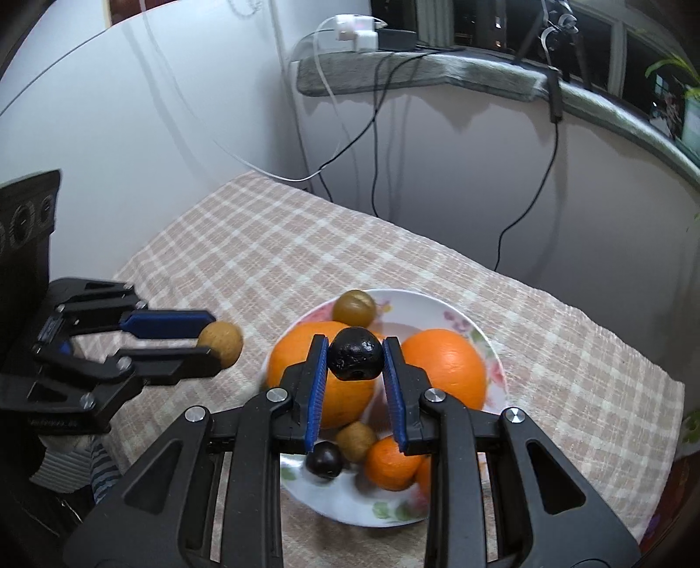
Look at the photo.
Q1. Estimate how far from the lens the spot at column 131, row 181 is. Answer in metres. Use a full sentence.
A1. The spot at column 131, row 181 lies at roughly 0.310 m from the camera.

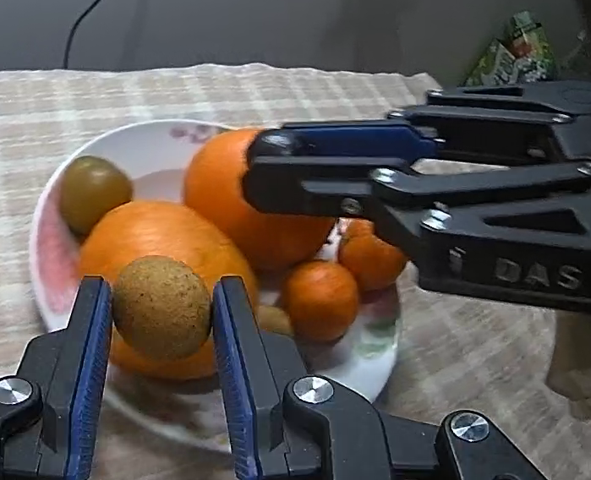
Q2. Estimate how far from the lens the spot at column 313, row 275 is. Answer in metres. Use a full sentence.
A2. The spot at column 313, row 275 lies at roughly 0.232 m from the camera.

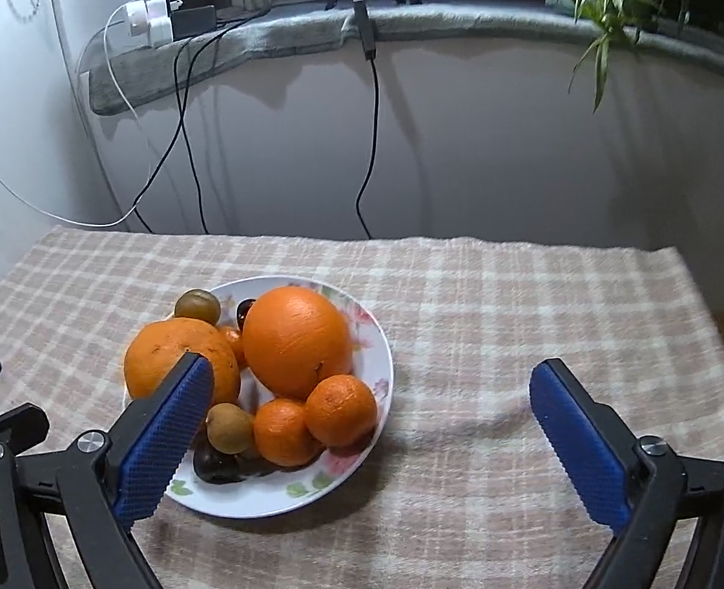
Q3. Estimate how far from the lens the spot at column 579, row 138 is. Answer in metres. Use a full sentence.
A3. The spot at column 579, row 138 lies at roughly 0.396 m from the camera.

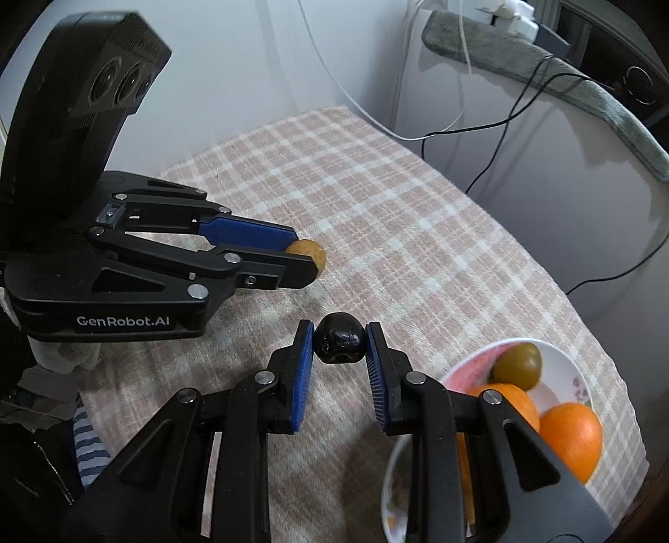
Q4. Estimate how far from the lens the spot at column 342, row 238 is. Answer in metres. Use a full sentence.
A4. The spot at column 342, row 238 lies at roughly 0.218 m from the camera.

